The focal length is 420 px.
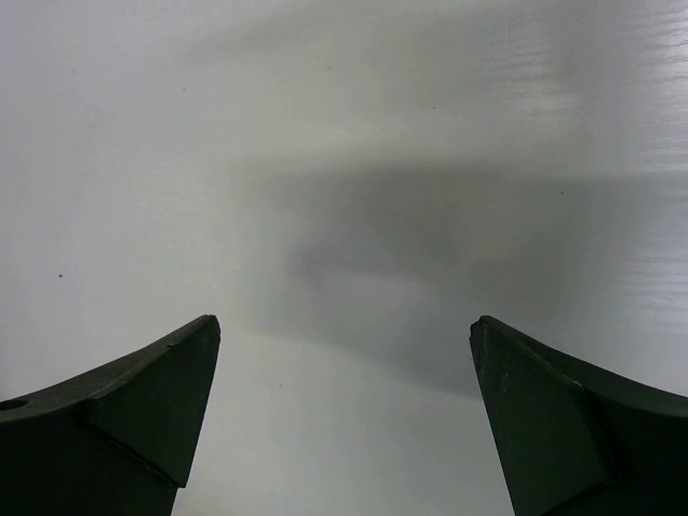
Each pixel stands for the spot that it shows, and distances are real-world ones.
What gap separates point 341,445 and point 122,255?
0.182m

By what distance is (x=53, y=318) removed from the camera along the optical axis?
35.5cm

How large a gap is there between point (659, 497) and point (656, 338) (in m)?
0.096

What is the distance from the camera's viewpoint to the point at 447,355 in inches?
7.21

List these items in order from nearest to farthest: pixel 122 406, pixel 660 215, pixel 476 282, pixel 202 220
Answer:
pixel 122 406, pixel 660 215, pixel 476 282, pixel 202 220

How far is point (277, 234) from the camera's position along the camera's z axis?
7.97 inches

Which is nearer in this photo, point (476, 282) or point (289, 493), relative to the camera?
point (476, 282)

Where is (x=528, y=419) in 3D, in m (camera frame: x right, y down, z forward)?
(0.043, 0.038, 0.103)

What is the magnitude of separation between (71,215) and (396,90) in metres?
0.246

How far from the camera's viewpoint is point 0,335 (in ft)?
1.403

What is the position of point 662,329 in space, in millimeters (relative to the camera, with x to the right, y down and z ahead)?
(102, 22, 137)

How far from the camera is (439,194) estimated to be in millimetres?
153

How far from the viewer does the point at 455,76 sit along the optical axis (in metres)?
0.136

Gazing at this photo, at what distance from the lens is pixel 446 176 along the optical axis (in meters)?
0.149

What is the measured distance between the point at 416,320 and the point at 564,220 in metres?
0.074

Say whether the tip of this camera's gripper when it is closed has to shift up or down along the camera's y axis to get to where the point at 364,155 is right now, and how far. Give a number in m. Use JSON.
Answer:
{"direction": "up", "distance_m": 0.063}

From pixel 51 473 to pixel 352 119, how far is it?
0.451ft

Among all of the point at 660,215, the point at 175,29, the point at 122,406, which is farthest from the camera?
the point at 175,29

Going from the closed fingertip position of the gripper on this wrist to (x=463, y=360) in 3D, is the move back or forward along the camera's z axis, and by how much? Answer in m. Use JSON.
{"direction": "forward", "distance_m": 0.031}

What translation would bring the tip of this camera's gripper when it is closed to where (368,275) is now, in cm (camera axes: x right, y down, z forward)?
(1.0, -1.6, 3.8)

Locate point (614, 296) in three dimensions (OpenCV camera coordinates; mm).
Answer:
(87, 11, 139)

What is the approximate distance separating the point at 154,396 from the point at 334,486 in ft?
0.635

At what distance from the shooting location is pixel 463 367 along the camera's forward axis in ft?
0.595

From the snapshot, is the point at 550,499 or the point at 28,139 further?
the point at 28,139

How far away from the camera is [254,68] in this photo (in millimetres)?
174

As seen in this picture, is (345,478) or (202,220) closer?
(202,220)

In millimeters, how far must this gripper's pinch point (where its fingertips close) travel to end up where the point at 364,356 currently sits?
62
